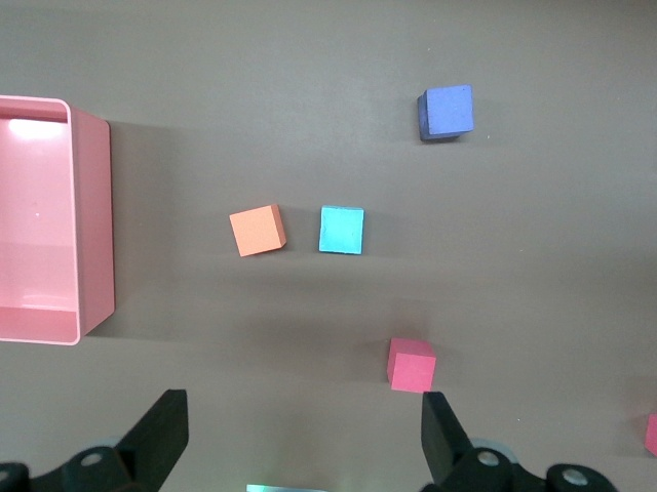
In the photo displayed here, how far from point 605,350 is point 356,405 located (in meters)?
0.410

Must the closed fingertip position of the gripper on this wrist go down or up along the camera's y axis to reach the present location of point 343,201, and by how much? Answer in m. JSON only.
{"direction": "up", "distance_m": 0.136}

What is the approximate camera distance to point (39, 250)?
0.622m

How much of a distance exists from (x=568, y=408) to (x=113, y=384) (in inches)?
29.81

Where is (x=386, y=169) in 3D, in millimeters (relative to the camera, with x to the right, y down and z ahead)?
(81, -120, 592)

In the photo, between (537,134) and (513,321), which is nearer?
(537,134)

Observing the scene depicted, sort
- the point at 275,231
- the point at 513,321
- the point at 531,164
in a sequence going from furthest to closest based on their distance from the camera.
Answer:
1. the point at 513,321
2. the point at 531,164
3. the point at 275,231

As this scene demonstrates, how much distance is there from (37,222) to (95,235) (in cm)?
13.4

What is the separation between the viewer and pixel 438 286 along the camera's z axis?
24.45 inches

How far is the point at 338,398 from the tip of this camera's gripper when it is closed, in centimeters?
52.6

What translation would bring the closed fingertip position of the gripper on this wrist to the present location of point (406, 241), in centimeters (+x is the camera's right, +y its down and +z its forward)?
(12.4, -7.6, 44.6)

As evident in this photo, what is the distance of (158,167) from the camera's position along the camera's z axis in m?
0.599

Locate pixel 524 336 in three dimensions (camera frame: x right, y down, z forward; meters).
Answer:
(0.307, 0.138, 0.632)

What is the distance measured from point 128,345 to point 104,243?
0.581ft

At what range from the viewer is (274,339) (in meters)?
0.642

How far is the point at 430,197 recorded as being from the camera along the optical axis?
59.8cm

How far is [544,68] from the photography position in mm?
563

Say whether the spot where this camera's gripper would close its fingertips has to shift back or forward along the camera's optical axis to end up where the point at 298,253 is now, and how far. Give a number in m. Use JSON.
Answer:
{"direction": "forward", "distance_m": 0.453}

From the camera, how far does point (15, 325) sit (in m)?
0.578

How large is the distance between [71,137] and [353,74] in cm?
38.2

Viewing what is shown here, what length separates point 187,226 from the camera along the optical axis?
613mm

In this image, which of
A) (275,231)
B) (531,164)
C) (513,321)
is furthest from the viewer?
(513,321)

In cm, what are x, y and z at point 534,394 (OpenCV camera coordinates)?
(33.3, 23.6, 64.8)

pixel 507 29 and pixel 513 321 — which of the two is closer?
pixel 507 29

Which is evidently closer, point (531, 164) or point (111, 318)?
point (531, 164)

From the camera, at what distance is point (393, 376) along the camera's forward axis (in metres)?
0.587

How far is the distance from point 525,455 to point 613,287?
0.315m
